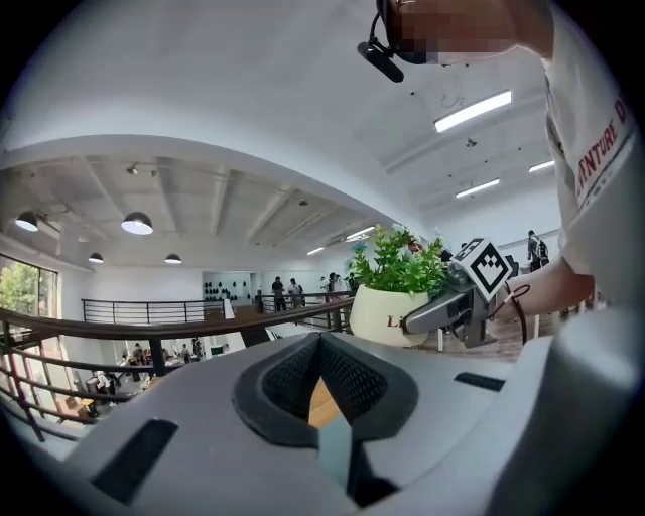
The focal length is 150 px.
The pot located at (388, 312) is at a depth of 0.2 meters.
The z-distance from the camera to the surface at (361, 165) is 2.2 meters.
Measured from the camera, the surface at (412, 169) is 3.0 meters away.
The z-distance from the camera to the surface at (209, 217) is 4.3 meters.
For the surface at (239, 226) versus the surface at (264, 154), the deeper object is the surface at (239, 226).
In this image, the depth of the surface at (227, 142) is roughly 0.9 meters.
The surface at (293, 314) appears at a camera distance of 1.0 meters.
